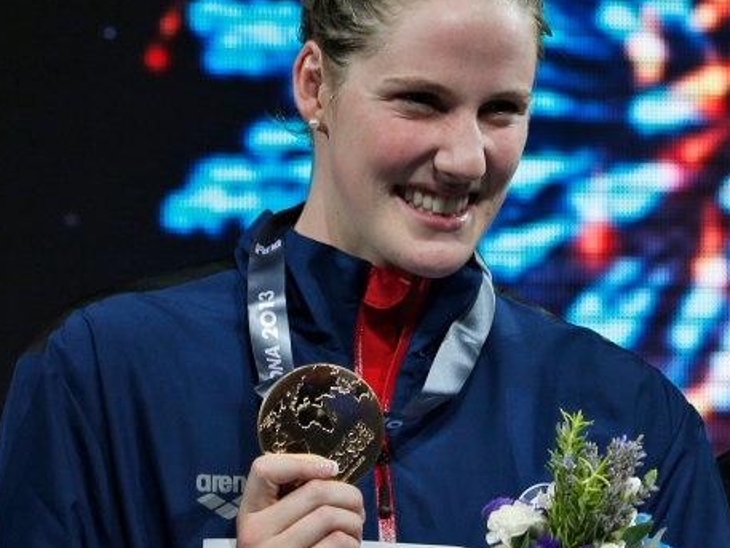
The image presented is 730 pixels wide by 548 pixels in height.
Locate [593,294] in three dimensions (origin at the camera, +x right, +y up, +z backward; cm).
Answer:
(49, -4, -810)

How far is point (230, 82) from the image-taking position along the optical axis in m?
7.75

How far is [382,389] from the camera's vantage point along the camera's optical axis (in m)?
5.04

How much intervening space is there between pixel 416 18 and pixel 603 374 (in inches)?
24.4

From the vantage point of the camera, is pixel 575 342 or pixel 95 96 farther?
pixel 95 96

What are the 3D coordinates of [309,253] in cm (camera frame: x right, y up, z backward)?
(-8, 3, -511)

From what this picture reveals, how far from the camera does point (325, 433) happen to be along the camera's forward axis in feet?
15.1

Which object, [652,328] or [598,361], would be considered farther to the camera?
[652,328]

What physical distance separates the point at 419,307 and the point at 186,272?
40 centimetres

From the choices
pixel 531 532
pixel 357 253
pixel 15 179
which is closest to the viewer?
pixel 531 532

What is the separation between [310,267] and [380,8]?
1.31ft

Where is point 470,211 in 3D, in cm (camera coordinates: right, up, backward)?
(14, 8, -496)

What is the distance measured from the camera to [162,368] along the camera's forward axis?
498 centimetres

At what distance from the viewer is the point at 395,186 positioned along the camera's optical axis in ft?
16.1

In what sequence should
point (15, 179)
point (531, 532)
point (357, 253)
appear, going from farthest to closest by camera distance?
point (15, 179)
point (357, 253)
point (531, 532)

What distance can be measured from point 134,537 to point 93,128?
2861 millimetres

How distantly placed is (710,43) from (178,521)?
361 centimetres

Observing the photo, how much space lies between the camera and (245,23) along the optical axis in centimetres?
777

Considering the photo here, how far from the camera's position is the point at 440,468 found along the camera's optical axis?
16.1 feet

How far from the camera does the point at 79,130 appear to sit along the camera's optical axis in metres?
7.60

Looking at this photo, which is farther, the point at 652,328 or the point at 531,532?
the point at 652,328

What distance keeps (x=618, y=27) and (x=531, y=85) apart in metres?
3.16

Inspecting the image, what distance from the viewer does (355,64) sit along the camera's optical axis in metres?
4.95
